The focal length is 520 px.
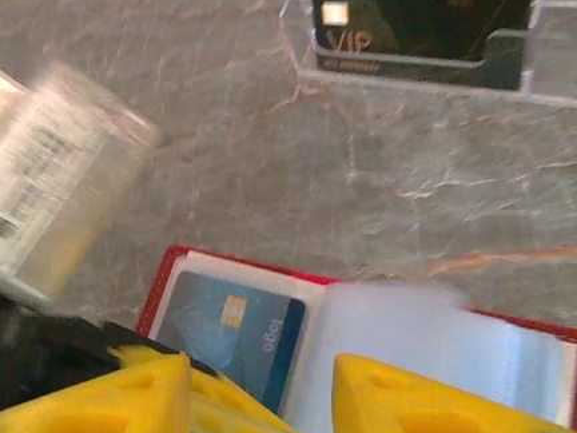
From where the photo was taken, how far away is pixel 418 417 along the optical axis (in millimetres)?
74

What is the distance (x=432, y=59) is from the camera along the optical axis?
20.6cm

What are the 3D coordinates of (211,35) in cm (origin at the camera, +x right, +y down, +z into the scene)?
(-4.2, -9.8, 27.6)

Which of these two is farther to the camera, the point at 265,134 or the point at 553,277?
the point at 265,134

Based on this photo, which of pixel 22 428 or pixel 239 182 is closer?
pixel 22 428

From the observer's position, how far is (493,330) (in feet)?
0.55

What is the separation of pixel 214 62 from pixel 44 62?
13.2 centimetres

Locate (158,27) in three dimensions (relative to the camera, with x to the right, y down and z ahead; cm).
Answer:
(-7.6, -11.0, 29.5)

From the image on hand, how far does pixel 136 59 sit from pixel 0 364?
21.8cm

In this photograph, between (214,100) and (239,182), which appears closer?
(239,182)

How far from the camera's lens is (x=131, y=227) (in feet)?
0.80

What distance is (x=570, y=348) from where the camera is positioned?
0.16 m

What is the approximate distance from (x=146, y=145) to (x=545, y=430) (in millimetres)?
75

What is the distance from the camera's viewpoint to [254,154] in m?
0.23

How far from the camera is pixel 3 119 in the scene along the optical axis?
85mm

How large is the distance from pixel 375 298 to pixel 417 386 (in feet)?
0.35

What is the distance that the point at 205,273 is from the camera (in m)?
0.21

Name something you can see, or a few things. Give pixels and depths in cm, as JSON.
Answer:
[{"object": "dark red card holder", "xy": [179, 269], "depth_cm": 22.1}, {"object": "blue credit card", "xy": [230, 329], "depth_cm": 19.8}, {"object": "black credit card", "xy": [417, 2], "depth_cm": 19.5}]
